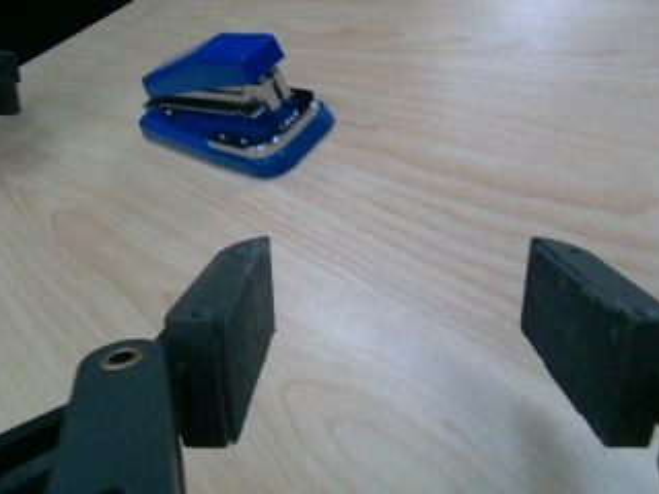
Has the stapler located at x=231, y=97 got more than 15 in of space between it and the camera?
No
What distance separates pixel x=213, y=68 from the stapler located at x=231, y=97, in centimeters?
Around 2.0 cm, point to point.
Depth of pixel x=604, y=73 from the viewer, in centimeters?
About 20.7 cm from the camera.
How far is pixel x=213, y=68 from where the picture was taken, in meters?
0.218 m.
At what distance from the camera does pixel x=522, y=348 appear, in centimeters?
Pixel x=522, y=348 sits about 13.3 cm away.
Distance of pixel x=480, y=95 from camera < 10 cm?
No
